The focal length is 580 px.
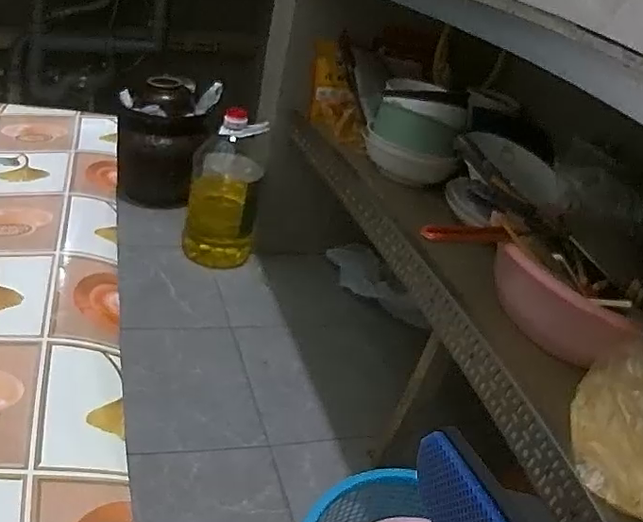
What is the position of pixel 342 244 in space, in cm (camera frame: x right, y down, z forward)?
(5.1, -4.1, 141.4)

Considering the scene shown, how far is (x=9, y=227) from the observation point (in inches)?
16.12

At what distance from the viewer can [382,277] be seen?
1.306 metres

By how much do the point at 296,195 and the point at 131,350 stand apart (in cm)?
51.6

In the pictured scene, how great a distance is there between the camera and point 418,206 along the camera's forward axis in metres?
0.892

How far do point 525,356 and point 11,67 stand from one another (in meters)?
1.537

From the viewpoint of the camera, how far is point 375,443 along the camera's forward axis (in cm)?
95.1

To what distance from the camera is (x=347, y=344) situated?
3.801 ft

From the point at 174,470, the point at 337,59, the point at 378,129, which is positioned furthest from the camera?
the point at 337,59

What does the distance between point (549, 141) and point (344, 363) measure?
2.010ft

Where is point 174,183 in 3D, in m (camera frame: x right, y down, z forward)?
(-0.358, -0.192, 1.389)

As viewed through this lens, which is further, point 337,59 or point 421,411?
point 337,59

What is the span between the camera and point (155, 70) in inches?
60.49

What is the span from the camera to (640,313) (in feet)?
1.729

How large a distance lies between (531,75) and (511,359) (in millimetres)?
785

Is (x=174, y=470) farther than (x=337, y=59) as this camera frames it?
No

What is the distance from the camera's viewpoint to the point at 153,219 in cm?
138.6

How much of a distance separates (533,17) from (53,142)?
0.487 m

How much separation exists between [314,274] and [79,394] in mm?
1061

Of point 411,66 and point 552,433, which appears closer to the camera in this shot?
point 552,433

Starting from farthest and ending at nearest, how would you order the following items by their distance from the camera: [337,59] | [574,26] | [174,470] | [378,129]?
1. [337,59]
2. [378,129]
3. [174,470]
4. [574,26]

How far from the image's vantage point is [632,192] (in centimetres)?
77.1

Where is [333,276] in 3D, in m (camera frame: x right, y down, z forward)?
(0.029, 0.035, 1.353)
